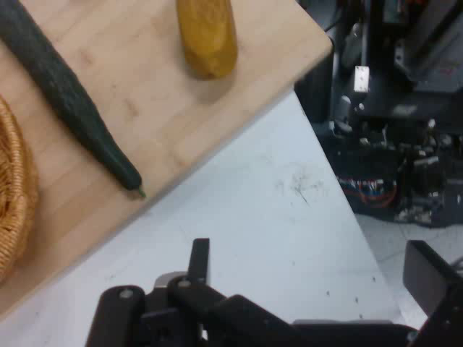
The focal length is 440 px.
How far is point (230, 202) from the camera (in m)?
0.42
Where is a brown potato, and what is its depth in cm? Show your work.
Position in the image: (207, 37)
Edges: (182, 41), (235, 34)
Apparent size = sqrt((235 - 182)^2 + (41 - 34)^2) = 53 px
Actual size ≈ 4.7 cm
Distance from the camera = focal length * actual size / apparent size = 440 * 4.7 / 53 = 39.0 cm
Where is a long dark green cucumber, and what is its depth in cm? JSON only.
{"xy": [69, 97], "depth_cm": 40.2}
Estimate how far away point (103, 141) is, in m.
0.41
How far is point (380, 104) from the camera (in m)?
0.76
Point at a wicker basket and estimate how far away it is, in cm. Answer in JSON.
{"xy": [14, 203], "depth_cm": 34.4}
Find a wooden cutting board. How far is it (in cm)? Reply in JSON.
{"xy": [138, 65], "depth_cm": 43.6}
